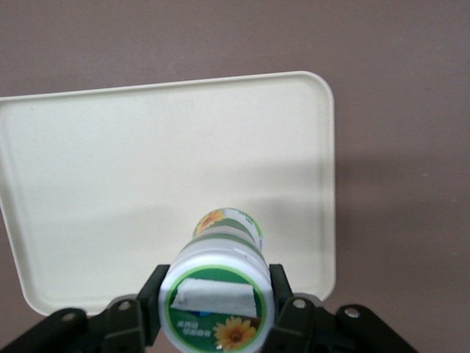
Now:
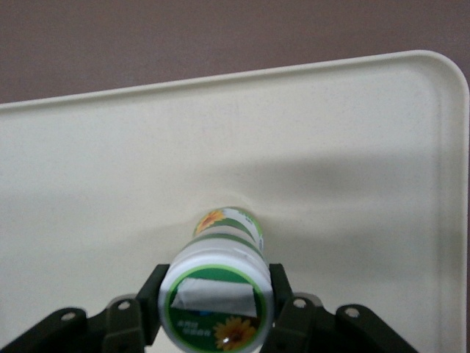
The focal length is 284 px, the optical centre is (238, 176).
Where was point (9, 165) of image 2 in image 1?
[41, 134]
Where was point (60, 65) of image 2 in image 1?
[77, 69]
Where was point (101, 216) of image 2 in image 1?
[103, 170]
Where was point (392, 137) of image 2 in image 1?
[291, 124]
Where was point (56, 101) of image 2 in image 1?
[75, 93]
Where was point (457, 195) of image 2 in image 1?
[331, 163]
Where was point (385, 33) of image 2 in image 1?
[287, 58]
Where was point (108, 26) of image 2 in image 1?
[109, 45]
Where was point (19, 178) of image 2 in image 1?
[48, 143]
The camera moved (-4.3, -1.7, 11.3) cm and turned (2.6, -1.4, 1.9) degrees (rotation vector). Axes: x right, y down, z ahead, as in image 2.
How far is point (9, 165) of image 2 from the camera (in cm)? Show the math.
Same point in image 1: (41, 134)
Lens distortion: small
Without the rotation = (41, 134) rotated by (-2.6, 1.4, -1.9) degrees = (51, 154)
Disparity in x = 51 - 9 = 42 px
Pixels from centre = 51 - 238 = -187 px
Depth = (focal length · move right - pixels from centre · move ahead) / disparity = (284 · (-4.3) - (-187) · 11.3) / 42 = (-1221.2 - (-2113.1)) / 42 = 891.9 / 42 = 21.2 cm
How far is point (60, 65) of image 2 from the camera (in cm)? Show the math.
Same point in image 1: (77, 69)
Lens distortion: small
Without the rotation = (77, 69) rotated by (-2.6, 1.4, -1.9) degrees = (85, 90)
Disparity in x = 85 - 60 = 25 px
Pixels from centre = 85 - 238 = -153 px
Depth = (focal length · move right - pixels from centre · move ahead) / disparity = (284 · (-4.3) - (-153) · 11.3) / 25 = (-1221.2 - (-1728.9)) / 25 = 507.7 / 25 = 20.3 cm
